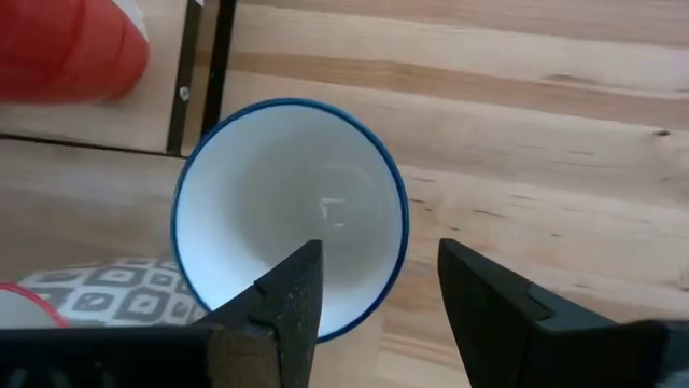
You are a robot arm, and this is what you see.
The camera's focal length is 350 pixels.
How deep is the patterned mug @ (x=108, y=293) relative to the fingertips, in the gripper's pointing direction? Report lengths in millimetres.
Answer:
Roughly 36 mm.
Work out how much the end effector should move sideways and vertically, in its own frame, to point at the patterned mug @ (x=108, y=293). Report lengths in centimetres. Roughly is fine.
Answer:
Left by 12 cm and down by 4 cm.
